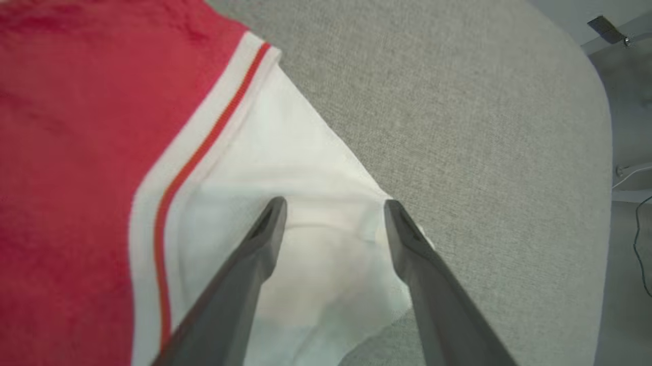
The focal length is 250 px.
1. Relative to the camera, is the spot at pixel <194, 132> farther off than the spot at pixel <468, 142>?
A) No B) Yes
A
2. Need the farther of the spot at pixel <539, 348> and the spot at pixel <391, 210> from the camera.
A) the spot at pixel <539, 348> B) the spot at pixel <391, 210>
A
3. camera to the spot at pixel <342, 275> distance pls
A) 4 cm B) 6 cm C) 11 cm D) 8 cm
C
4. How far from the camera would you say the spot at pixel <598, 138> is?
A) 13 cm B) 9 cm C) 20 cm
C
5. Estimate depth: the spot at pixel <365, 310>.
A) 16 cm B) 8 cm C) 11 cm D) 23 cm
C
6. Not the pixel distance, the real one: how far is the spot at pixel <365, 310> from the spot at pixel <342, 275>?
A) 4 cm B) 2 cm C) 7 cm
B
